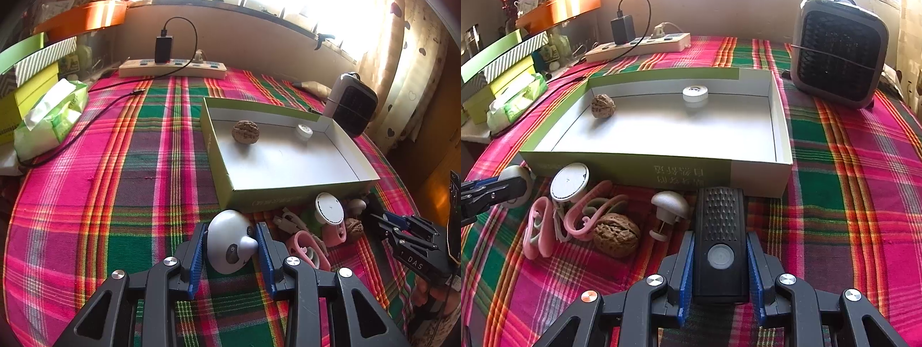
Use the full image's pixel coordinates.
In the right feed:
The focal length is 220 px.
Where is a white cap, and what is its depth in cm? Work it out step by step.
Position in the image: (695, 93)
Edge pixels: (682, 94), (708, 93)
Span in the image = √((708 − 682)² + (94 − 93)²) = 26 px
Physical span ≈ 2.6 cm
Depth = focal length × physical span / span in the image = 220 × 2.6 / 26 = 22.0 cm
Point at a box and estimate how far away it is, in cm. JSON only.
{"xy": [662, 171], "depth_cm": 14.2}
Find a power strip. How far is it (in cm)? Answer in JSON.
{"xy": [640, 46], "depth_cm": 37.7}
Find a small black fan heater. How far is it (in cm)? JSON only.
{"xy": [838, 51], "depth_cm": 19.0}
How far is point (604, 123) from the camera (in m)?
0.219
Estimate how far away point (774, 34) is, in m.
0.464
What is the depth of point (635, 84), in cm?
24.1
